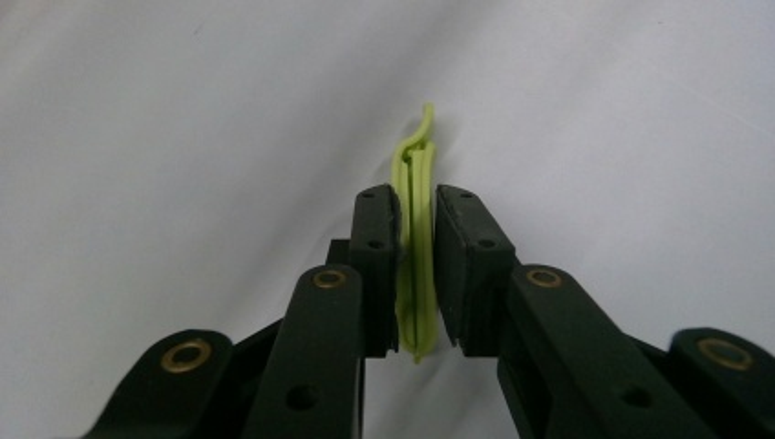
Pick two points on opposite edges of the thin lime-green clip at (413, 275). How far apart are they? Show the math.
Real size ≈ 5.9 cm
Edge pixels: (412, 136), (415, 361)
Size in pixels = √((415 - 412)² + (361 - 136)²) = 225 px
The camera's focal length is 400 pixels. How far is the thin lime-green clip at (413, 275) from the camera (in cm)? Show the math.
Distance = focal length · real size / size in pixels = 400 · 5.9 / 225 = 10.5 cm
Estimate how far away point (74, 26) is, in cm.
13.2
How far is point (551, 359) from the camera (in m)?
0.06
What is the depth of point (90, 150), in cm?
12.3
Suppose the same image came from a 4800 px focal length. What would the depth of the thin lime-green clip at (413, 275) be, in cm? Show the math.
Distance = focal length · real size / size in pixels = 4800 · 5.9 / 225 = 125.9 cm
